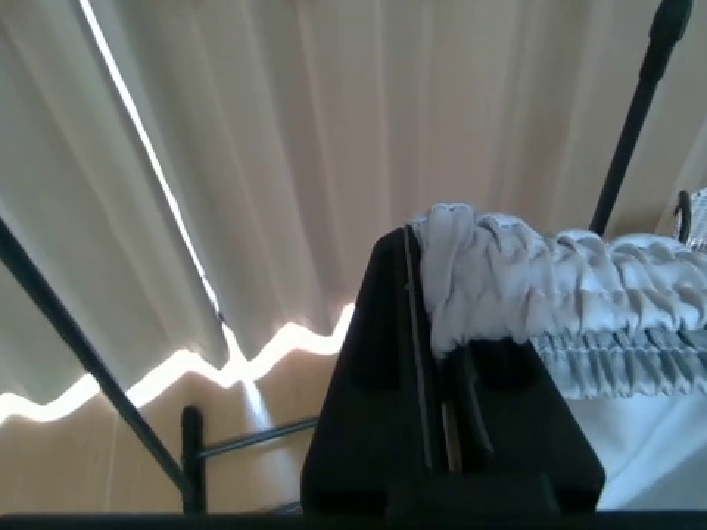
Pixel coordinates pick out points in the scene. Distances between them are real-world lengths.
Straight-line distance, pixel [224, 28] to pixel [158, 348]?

731 mm

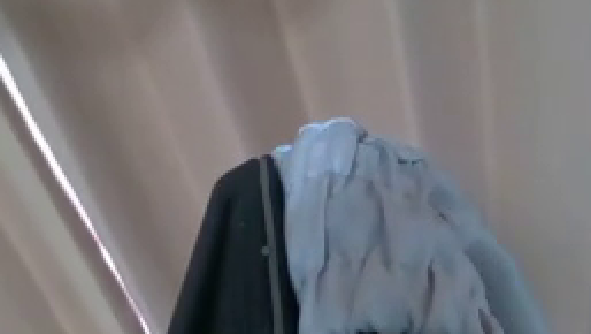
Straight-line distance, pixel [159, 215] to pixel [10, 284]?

234 mm

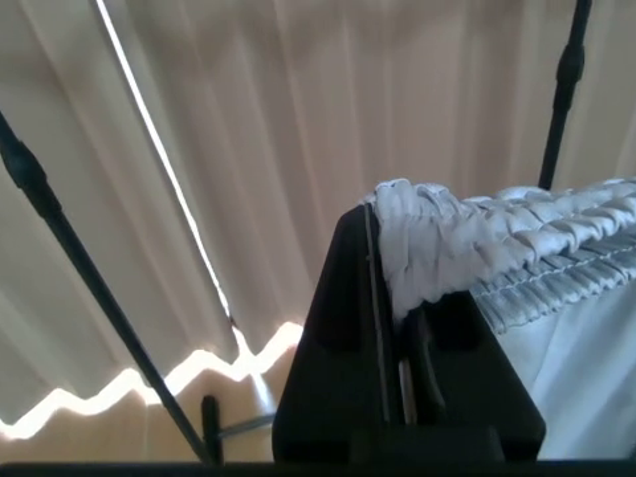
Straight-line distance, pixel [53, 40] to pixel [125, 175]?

256 mm

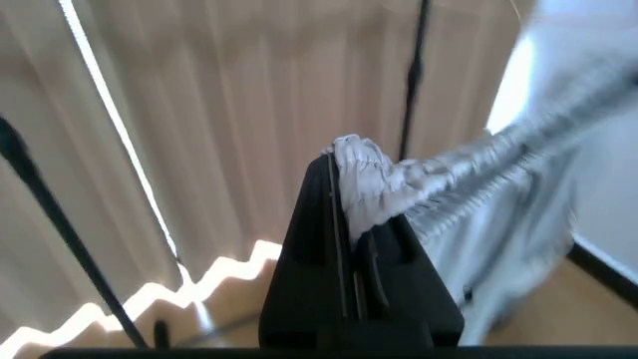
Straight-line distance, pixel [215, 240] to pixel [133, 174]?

390 mm

